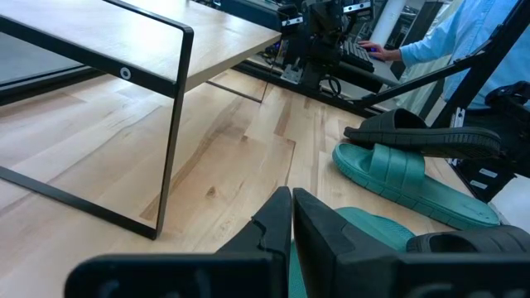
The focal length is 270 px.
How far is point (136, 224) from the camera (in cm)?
24.9
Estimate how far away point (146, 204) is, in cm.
27.5
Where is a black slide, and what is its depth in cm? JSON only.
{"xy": [396, 129], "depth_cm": 43.9}
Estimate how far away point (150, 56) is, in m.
0.200
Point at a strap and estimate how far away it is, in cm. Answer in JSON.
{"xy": [396, 165], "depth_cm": 42.2}
